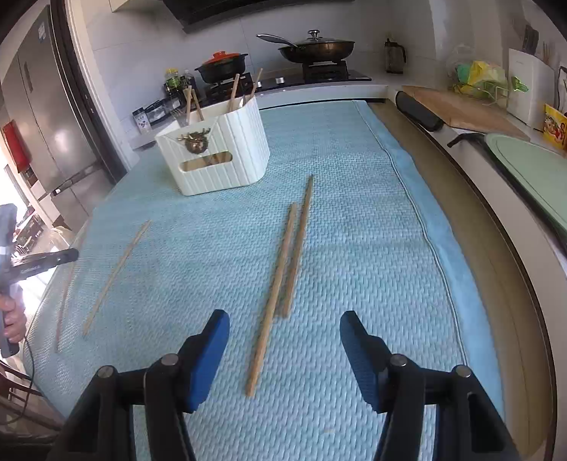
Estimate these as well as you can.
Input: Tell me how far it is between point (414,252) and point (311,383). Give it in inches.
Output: 6.5 in
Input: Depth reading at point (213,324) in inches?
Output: 3.7 in
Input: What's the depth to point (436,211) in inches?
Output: 10.0 in
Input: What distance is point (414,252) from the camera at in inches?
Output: 8.6 in
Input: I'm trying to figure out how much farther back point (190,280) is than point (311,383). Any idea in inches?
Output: 4.0 in
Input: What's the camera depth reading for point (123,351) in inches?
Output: 7.5 in
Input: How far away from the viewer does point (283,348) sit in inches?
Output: 6.9 in
